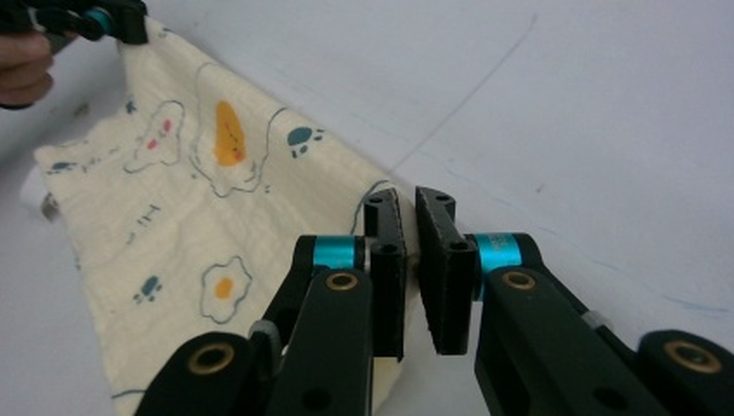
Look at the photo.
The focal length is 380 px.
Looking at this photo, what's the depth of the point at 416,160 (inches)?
6.6 in.
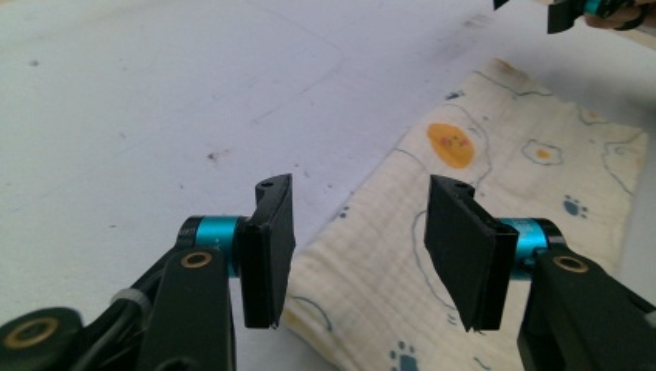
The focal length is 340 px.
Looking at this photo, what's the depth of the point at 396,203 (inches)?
7.4 in.
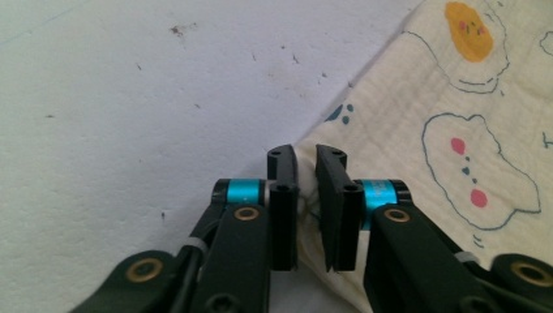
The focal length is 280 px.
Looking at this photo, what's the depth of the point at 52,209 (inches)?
3.8 in.
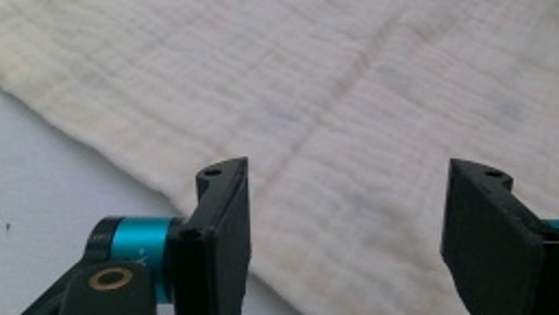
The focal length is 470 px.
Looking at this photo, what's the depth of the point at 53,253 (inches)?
5.7 in.
